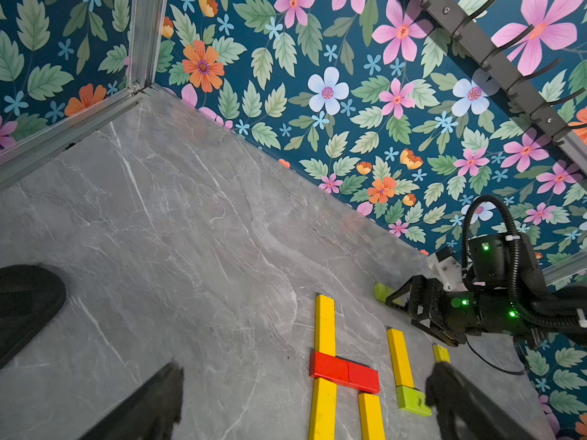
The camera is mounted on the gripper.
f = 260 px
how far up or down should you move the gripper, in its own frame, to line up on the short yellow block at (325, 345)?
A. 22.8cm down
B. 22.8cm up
A
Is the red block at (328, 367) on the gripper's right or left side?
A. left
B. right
B
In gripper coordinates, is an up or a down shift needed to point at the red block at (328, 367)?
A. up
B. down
B
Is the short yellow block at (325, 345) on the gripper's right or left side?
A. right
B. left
A
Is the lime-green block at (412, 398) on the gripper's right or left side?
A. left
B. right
B
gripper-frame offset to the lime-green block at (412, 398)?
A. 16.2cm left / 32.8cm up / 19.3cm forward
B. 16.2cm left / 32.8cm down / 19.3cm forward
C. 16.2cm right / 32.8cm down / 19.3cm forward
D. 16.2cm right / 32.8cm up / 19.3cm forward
C
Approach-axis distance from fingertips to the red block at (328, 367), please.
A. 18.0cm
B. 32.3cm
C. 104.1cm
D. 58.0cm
A
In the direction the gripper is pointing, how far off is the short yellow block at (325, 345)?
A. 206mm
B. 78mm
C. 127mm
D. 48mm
A
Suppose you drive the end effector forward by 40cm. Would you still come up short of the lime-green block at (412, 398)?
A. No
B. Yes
A
